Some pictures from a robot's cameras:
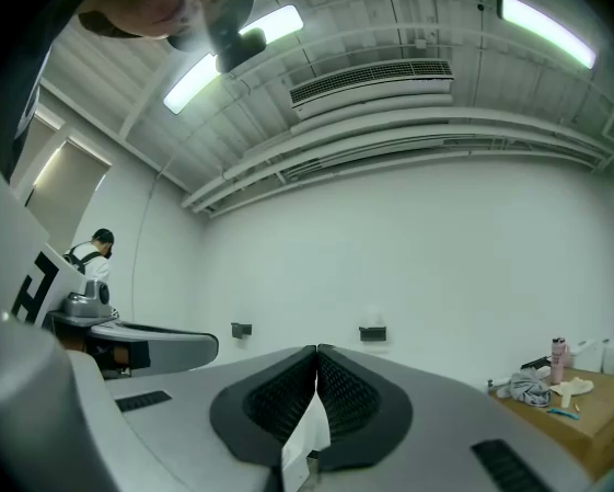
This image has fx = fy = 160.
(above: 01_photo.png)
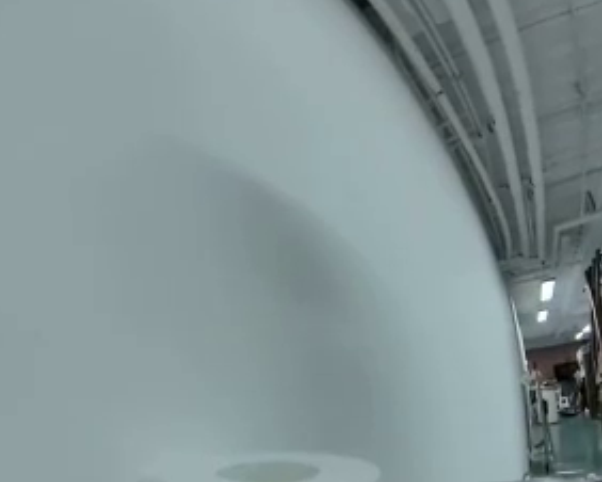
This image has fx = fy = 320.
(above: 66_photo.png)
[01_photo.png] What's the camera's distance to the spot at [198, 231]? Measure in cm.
About 231 cm
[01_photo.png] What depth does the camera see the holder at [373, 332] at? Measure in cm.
About 92 cm
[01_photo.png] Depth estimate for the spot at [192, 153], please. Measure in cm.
About 176 cm
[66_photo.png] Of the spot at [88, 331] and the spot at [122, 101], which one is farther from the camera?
The spot at [122, 101]
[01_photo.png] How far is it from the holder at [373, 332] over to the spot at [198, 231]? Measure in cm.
About 262 cm
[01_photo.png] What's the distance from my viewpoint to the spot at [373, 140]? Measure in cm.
About 123 cm
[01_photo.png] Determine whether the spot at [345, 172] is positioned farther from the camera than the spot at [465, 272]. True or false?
True
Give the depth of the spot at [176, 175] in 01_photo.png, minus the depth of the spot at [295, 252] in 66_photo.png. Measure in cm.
178 cm
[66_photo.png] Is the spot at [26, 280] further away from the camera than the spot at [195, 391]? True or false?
False
